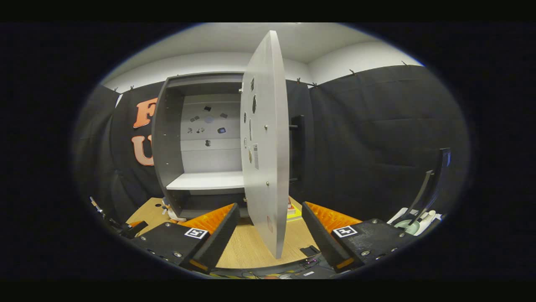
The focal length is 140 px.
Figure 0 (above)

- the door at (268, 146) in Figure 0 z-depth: 7.0in
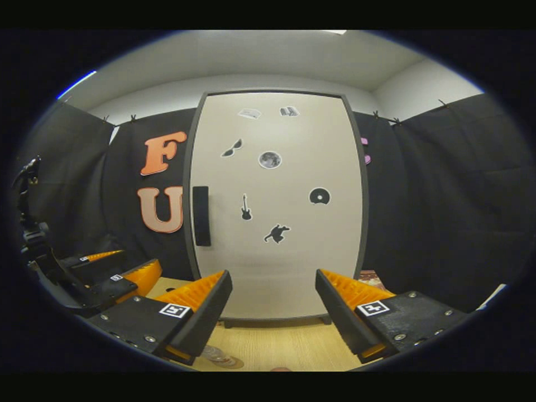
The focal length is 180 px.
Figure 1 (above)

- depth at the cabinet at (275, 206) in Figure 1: 13.3in
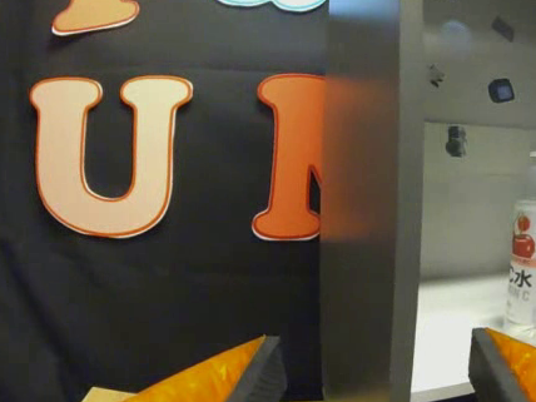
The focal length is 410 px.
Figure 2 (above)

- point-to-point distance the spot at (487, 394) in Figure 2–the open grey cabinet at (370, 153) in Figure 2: 7.9in
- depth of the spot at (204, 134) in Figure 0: 28.8in
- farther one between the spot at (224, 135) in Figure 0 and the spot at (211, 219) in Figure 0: the spot at (224, 135) in Figure 0
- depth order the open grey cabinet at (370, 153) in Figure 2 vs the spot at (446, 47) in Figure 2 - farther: the spot at (446, 47) in Figure 2
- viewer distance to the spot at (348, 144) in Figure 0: 36.8in
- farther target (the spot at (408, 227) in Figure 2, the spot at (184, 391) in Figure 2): the spot at (408, 227) in Figure 2
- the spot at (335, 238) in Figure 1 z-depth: 13.5in
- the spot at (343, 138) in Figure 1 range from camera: 13.7in
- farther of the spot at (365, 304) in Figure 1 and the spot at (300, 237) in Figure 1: the spot at (300, 237) in Figure 1
